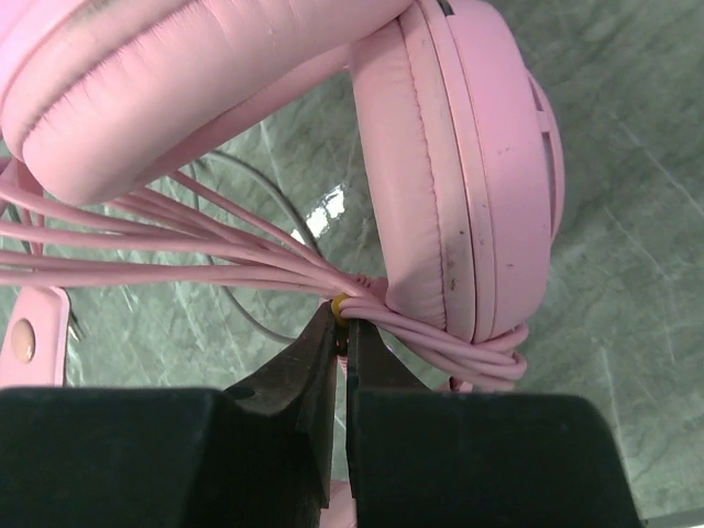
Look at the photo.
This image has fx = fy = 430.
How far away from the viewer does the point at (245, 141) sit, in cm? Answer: about 22 cm
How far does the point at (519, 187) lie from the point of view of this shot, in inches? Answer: about 4 in
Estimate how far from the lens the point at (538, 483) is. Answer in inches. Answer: about 1 in
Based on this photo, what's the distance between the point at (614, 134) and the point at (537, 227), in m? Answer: about 0.09 m
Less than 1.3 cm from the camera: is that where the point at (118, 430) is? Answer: no
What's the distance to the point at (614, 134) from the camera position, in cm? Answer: about 16 cm
